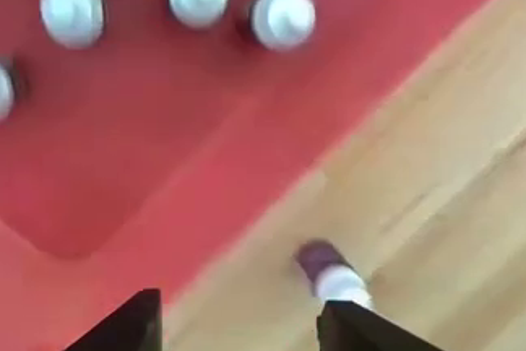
Is the separation between the lone bottle seen at (331, 272) and the tool tip below 5 centimetres? Return JSON.

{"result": false}

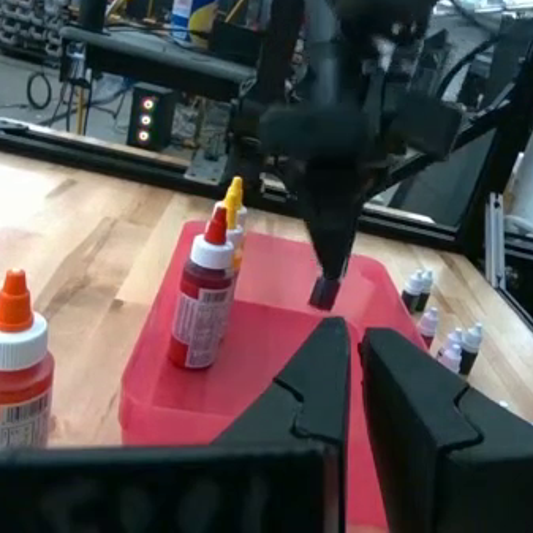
Is the separation between the orange bottle seen at (8, 378) and the tool tip below 10 centimetres? Return JSON.

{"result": false}

